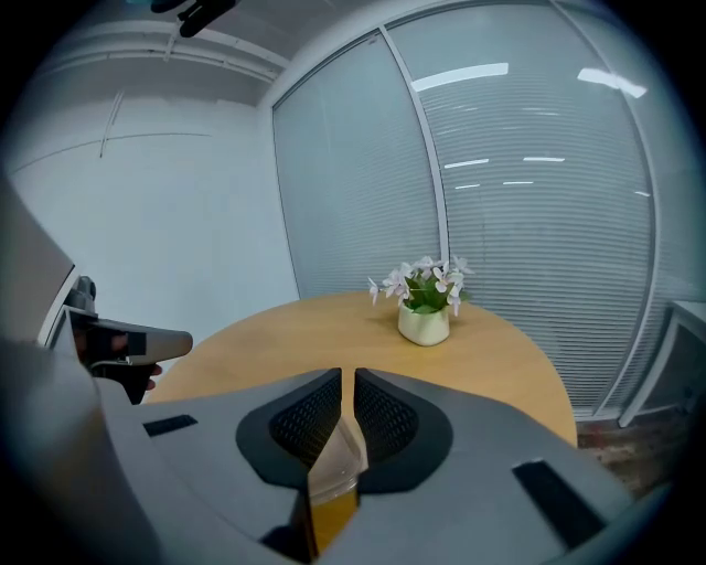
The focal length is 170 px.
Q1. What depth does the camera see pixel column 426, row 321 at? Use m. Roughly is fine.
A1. 0.33 m

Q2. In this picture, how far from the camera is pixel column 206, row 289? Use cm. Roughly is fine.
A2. 86 cm

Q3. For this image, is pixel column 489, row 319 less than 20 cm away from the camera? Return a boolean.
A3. false

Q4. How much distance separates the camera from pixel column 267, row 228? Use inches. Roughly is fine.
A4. 44 in

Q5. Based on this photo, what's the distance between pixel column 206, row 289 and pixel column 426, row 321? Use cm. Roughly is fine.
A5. 119 cm

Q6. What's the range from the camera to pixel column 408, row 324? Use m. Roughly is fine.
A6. 0.36 m

